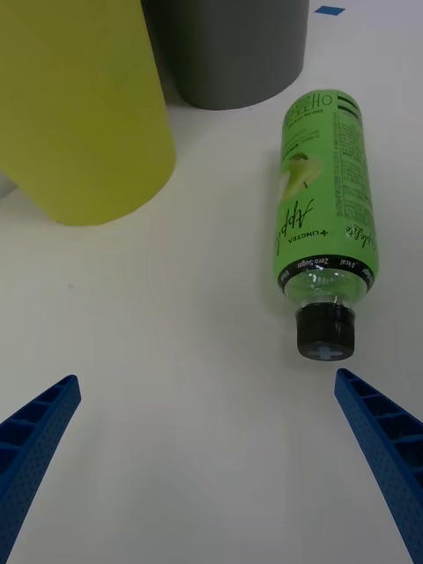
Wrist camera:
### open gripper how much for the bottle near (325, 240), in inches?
approx. 2.3 in

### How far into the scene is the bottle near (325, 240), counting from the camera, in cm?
approx. 18.9 cm

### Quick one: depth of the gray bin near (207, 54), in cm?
approx. 33.9 cm

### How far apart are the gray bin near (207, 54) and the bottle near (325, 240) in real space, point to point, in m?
approx. 0.260 m

